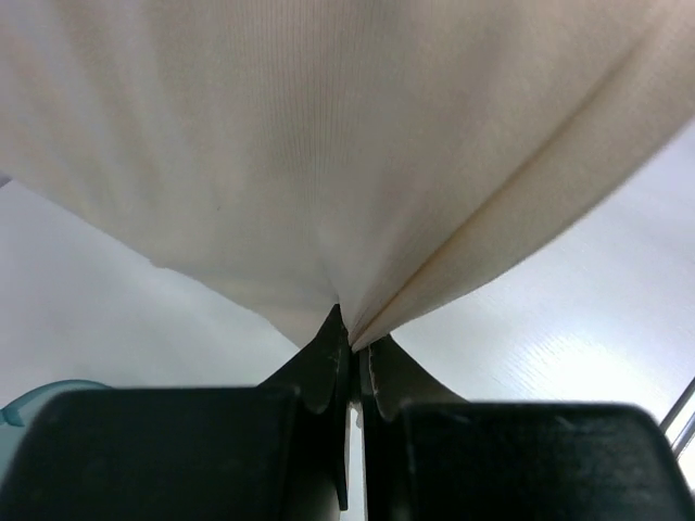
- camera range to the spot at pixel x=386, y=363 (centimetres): 9
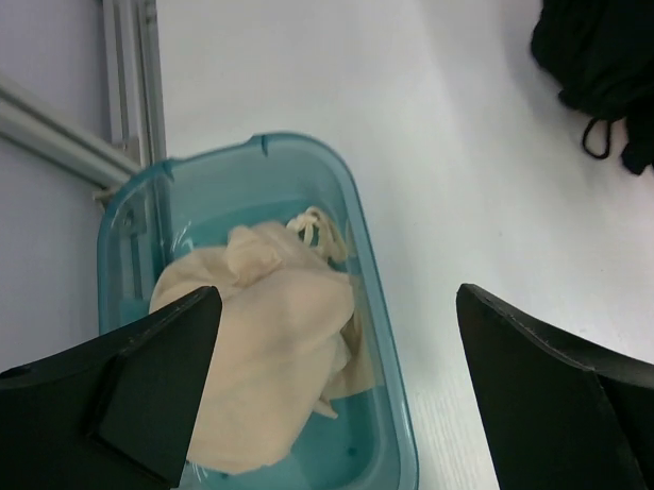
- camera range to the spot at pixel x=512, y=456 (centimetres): 10
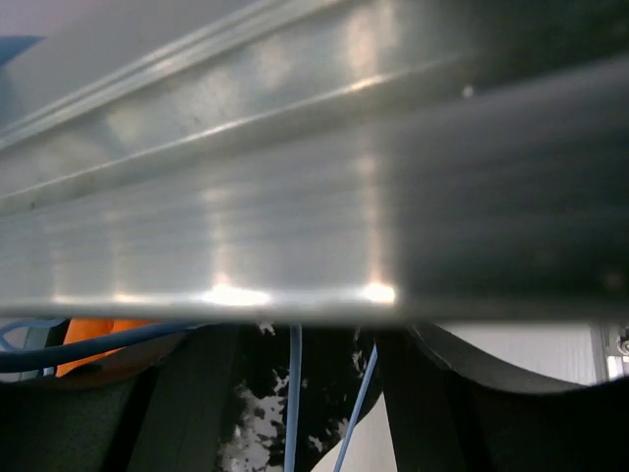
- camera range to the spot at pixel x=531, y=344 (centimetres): 44
